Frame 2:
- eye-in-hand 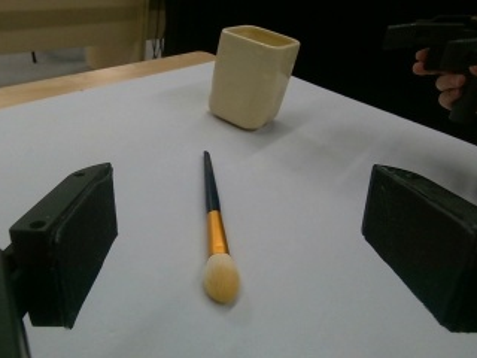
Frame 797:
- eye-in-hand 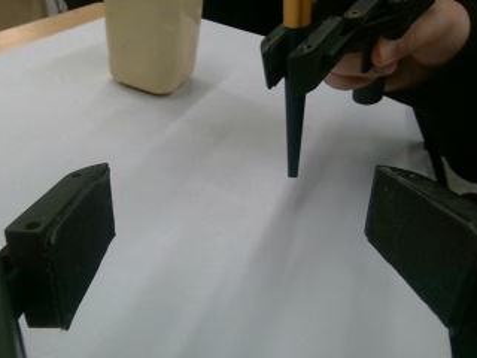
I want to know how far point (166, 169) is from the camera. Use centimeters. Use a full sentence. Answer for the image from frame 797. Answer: The depth of point (166, 169) is 27.3 centimetres.
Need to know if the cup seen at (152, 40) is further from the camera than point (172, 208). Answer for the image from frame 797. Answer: Yes
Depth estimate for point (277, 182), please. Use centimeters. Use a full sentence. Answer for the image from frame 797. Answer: The range from the camera to point (277, 182) is 28.8 centimetres.
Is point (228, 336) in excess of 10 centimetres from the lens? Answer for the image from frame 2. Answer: Yes
